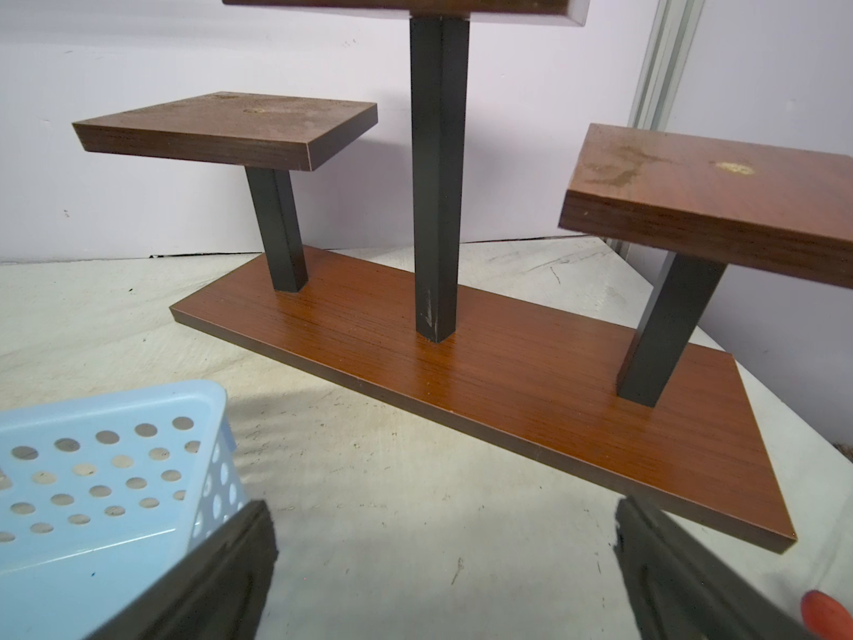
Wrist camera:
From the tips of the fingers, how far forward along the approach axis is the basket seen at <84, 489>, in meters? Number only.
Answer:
0.055
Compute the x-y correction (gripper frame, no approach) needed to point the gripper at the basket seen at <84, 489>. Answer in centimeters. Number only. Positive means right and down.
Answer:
[-17.3, 6.0]
